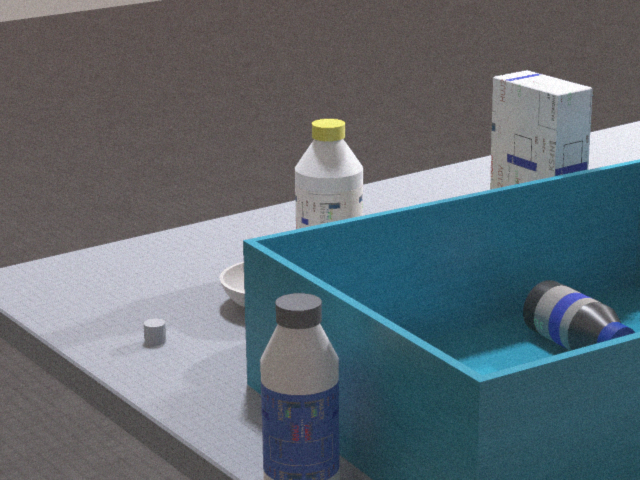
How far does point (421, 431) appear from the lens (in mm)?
975

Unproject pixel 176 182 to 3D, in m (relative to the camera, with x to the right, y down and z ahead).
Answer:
(-0.361, -0.145, 3.819)

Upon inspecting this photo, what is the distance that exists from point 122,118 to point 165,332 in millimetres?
3205

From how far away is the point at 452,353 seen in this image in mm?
1235

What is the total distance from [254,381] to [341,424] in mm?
130

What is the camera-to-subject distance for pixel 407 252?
1.226 m

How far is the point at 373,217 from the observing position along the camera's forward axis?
3.933 feet

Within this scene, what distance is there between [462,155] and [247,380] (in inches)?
113.45

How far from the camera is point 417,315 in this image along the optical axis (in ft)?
4.103

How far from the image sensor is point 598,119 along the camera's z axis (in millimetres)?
4345

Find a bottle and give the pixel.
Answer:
(300, 395)

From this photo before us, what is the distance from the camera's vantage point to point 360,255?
1.203 meters

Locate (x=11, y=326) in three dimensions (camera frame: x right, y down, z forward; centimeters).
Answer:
(-27.0, 7.6, 132.9)

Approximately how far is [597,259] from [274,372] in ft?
1.484

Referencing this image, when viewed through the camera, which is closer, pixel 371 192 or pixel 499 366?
pixel 499 366

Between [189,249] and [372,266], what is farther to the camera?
[189,249]

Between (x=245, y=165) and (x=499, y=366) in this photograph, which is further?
(x=245, y=165)

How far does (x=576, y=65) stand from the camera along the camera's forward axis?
196.24 inches
